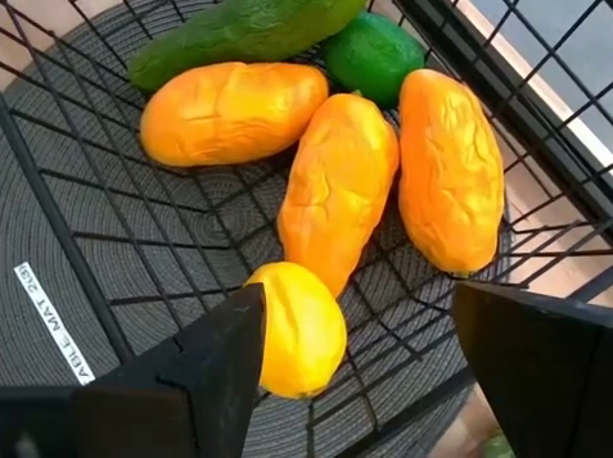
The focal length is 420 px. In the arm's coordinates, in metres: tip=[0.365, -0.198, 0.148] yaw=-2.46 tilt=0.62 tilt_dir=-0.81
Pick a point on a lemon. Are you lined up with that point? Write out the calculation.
Lemon: at (305, 340)
Going straight down, the gripper lands at: (354, 320)
Gap right in the image ~ -0.023 m
Gap up in the image ~ -0.011 m
Image right, in the arm's axes = (cos(yaw), sin(yaw)) = (cos(-2.46), sin(-2.46)) = (-0.777, -0.630)
Image up, in the arm's axes = (-sin(yaw), cos(yaw)) = (0.630, -0.777)
Move = gap right * image right + gap up * image up = -0.023 * (-0.777, -0.630) + (-0.011) * (0.630, -0.777) = (0.011, 0.023) m
Target = tip + move = (0.365, -0.198) + (0.011, 0.023) = (0.376, -0.175) m
Length of the move = sqrt(0.011**2 + 0.023**2) = 0.025 m
Lined up (within 0.02 m)? 0.025 >= 0.02, so no
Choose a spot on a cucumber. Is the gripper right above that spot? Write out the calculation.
Cucumber: at (253, 28)
Going straight down, the gripper lands at: (354, 320)
Gap right in the image ~ -0.055 m
Gap up in the image ~ 0.161 m
Image right, in the arm's axes = (cos(yaw), sin(yaw)) = (cos(-2.46), sin(-2.46)) = (-0.777, -0.630)
Image up, in the arm's axes = (-sin(yaw), cos(yaw)) = (0.630, -0.777)
Move = gap right * image right + gap up * image up = -0.055 * (-0.777, -0.630) + 0.161 * (0.630, -0.777) = (0.144, -0.090) m
Target = tip + move = (0.365, -0.198) + (0.144, -0.090) = (0.509, -0.288) m
Length of the move = sqrt(0.144**2 + (-0.090)**2) = 0.170 m
Lined up (within 0.02 m)? 0.170 >= 0.02, so no
